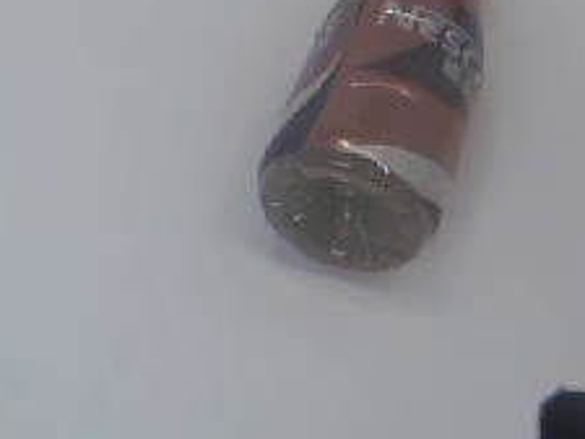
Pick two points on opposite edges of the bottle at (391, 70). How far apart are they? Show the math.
Real size ≈ 5.2 cm
Edges: (315, 46), (473, 96)
Size in pixels = √((473 − 315)² + (96 − 46)²) = 166 px
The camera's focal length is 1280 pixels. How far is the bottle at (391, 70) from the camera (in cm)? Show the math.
Depth = focal length × real size / size in pixels = 1280 × 5.2 / 166 = 40.1 cm
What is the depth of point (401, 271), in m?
0.414
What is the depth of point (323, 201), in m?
0.383
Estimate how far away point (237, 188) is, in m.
0.436
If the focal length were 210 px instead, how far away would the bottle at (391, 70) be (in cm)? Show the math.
Depth = focal length × real size / size in pixels = 210 × 5.2 / 166 = 6.6 cm
